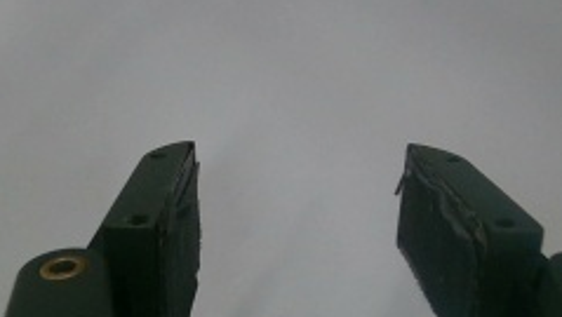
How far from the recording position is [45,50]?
19.9 centimetres

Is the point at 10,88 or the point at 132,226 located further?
the point at 10,88

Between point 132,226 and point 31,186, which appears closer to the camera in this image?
point 132,226

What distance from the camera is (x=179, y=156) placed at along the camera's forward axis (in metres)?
0.11

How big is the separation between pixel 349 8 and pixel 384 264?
0.385ft

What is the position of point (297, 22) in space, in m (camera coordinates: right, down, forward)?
(0.007, -0.059, 0.226)

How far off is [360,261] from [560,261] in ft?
0.36

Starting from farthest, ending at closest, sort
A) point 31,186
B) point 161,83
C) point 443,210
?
point 161,83 > point 31,186 > point 443,210

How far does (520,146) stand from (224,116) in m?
0.12

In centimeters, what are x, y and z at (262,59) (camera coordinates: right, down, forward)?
(-0.8, -4.1, 21.4)

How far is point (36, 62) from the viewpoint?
195 mm

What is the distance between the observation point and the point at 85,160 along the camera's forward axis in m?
0.18

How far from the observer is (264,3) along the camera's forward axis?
0.23m

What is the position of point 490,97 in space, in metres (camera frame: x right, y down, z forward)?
(0.091, -0.026, 0.227)

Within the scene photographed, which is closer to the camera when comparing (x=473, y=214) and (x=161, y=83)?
(x=473, y=214)

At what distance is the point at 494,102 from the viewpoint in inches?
8.92

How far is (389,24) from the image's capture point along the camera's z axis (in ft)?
0.77

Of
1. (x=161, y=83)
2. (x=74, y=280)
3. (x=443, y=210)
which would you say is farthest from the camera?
(x=161, y=83)

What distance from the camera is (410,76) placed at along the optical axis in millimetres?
224

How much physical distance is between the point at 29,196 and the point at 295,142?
9.8 cm

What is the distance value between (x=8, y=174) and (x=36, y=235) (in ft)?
0.08

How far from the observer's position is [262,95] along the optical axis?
0.678 ft

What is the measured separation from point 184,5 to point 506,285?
181mm
